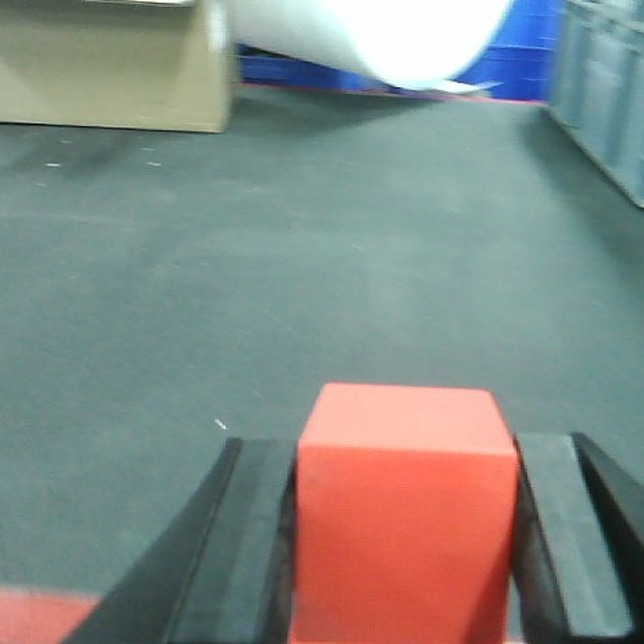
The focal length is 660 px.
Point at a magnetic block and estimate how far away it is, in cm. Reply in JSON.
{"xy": [404, 525], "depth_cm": 9.4}
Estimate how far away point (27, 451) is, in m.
0.491
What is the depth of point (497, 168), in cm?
106.5
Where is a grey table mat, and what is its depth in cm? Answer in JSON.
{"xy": [372, 269], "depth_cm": 76.5}
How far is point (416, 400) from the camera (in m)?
0.112
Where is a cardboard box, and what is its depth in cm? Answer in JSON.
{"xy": [95, 74], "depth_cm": 109.4}
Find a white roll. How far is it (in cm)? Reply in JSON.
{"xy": [372, 32], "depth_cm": 115.6}
